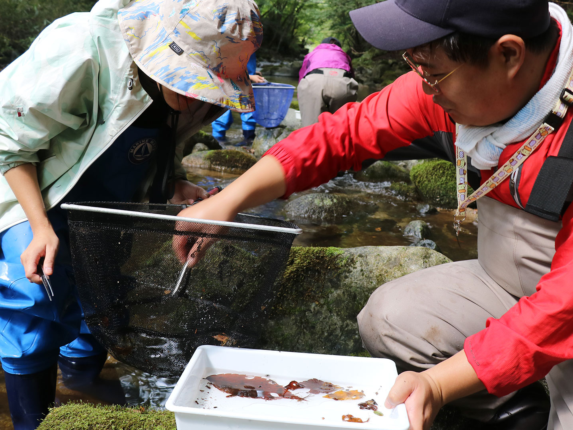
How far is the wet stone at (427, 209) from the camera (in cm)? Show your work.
Edge pixels: (417, 210), (437, 208)
Actual size: about 25.1 cm
Size in the image = sqrt((437 - 417)^2 + (210 - 208)^2) = 20 px
Focal length: about 510 px
Depth = focal length * actual size / size in the image = 510 * 25.1 / 20 = 640.0 cm
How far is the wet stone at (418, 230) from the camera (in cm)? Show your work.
Edge pixels: (403, 231), (430, 231)
Actual size: about 29.1 cm
Size in the image = 430 - 403 = 27 px
Depth = focal length * actual size / size in the image = 510 * 29.1 / 27 = 549.7 cm
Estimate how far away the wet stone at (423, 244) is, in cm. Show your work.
Edge pixels: (410, 244), (440, 250)
Actual size: about 30.8 cm
Size in the image = sqrt((440 - 410)^2 + (250 - 244)^2) = 31 px
Depth = focal length * actual size / size in the image = 510 * 30.8 / 31 = 506.7 cm
